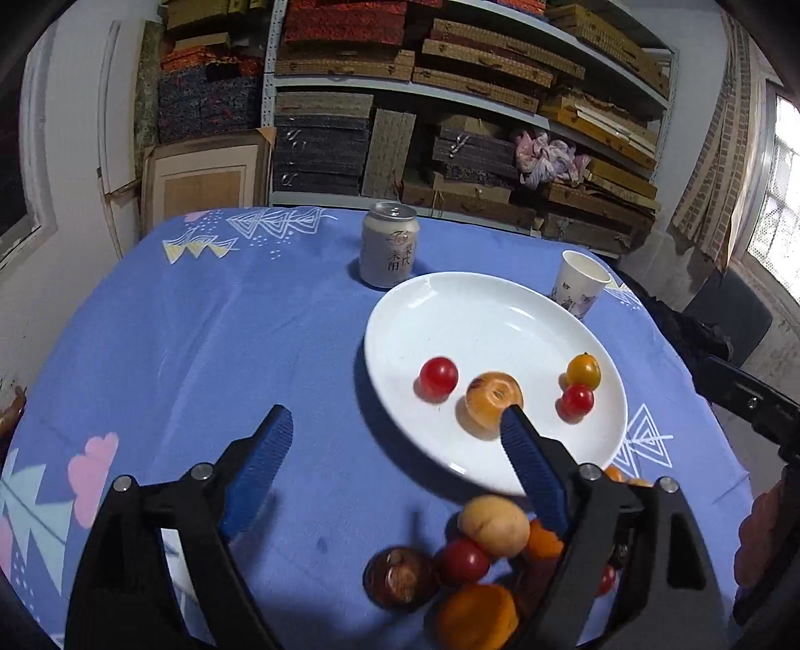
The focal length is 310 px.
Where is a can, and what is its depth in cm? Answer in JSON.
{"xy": [390, 226], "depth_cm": 30.9}
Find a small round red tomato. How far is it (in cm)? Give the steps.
Location: (440, 373)
Edges: (438, 357), (438, 400)
Size in pixels = 400 − 357 = 43 px
Real size ≈ 3.3 cm
Depth = focal length × real size ÷ size in pixels = 310 × 3.3 ÷ 43 = 23.8 cm
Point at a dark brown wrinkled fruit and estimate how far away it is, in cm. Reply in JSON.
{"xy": [401, 578], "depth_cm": 12.4}
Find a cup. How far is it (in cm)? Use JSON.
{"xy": [581, 278], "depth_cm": 30.8}
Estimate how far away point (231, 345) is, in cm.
25.6
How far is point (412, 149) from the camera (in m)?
1.201
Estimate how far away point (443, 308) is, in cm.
32.1
